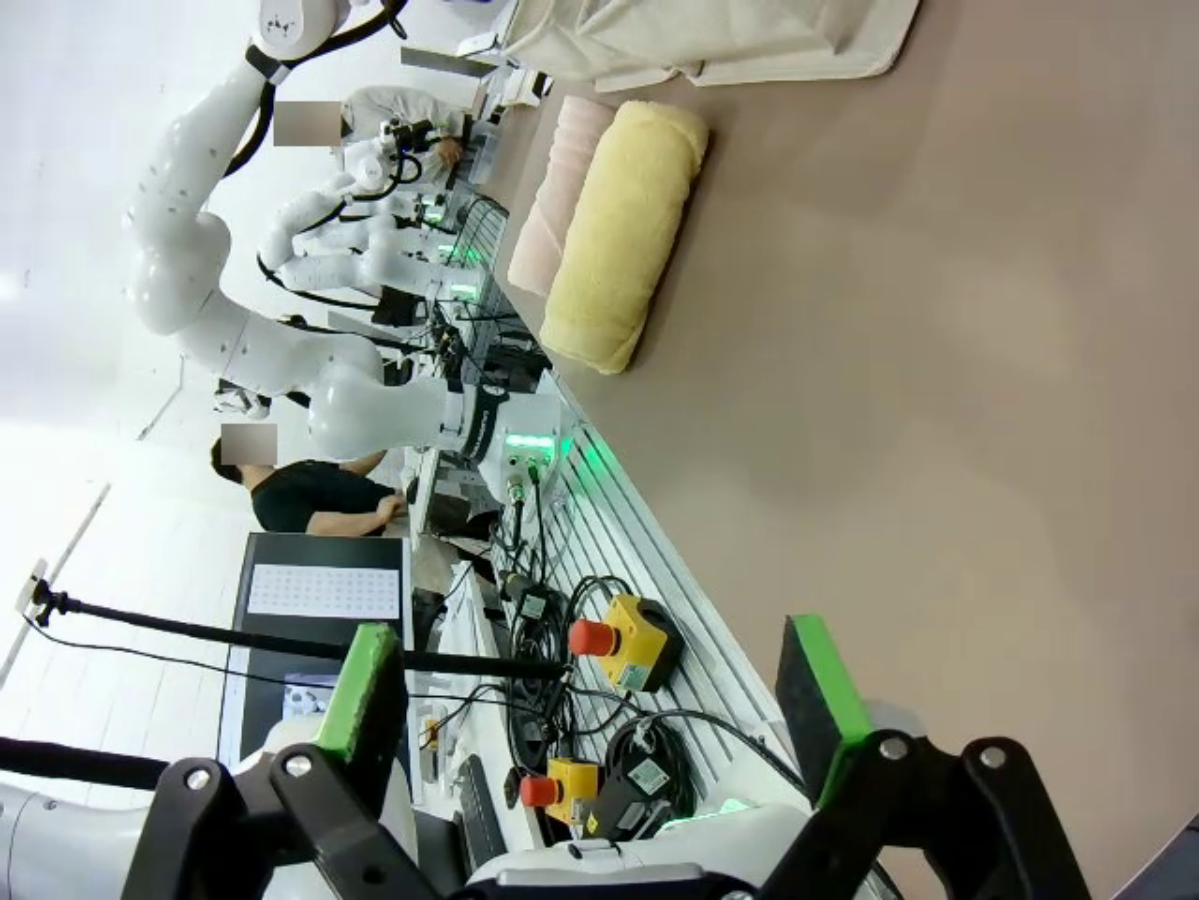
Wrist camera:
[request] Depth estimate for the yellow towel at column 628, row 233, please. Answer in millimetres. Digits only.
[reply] 488
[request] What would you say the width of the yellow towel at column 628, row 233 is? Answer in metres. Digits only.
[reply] 0.081
